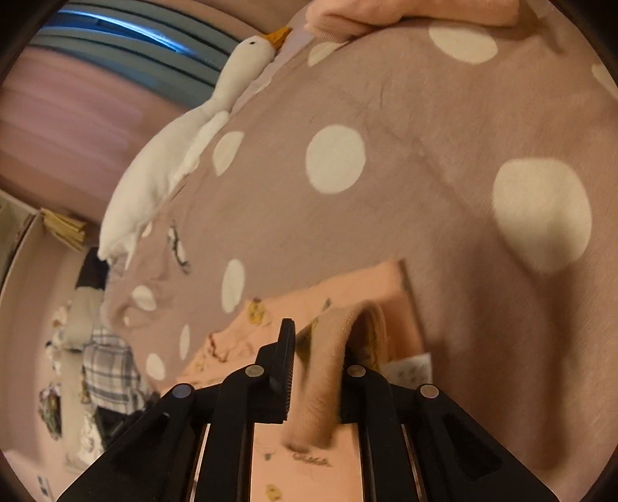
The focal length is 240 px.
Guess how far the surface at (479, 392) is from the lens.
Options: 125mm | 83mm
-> 83mm
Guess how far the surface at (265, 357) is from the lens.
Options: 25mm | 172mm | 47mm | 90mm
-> 90mm
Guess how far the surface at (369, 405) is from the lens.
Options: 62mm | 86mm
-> 62mm
